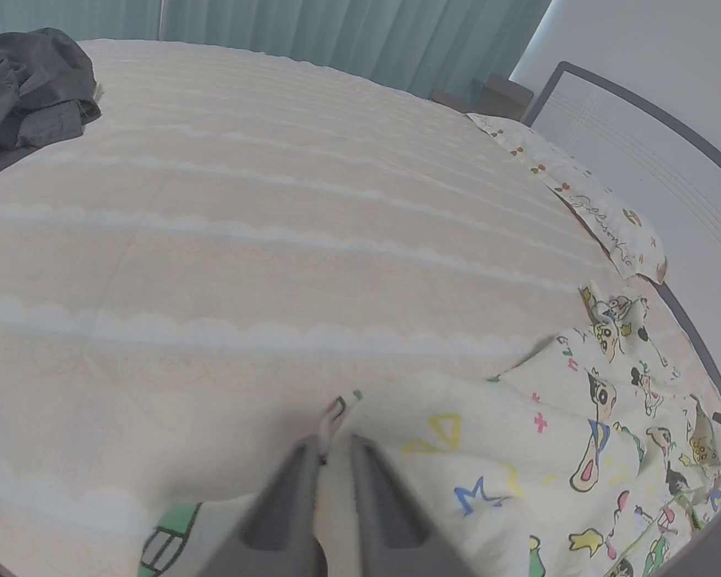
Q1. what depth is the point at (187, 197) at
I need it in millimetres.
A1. 173 millimetres

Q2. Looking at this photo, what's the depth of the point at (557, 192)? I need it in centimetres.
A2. 62.3 centimetres

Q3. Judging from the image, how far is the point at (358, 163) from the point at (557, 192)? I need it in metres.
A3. 0.602 metres

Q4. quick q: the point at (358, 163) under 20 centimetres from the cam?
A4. no

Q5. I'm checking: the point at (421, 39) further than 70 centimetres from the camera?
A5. yes

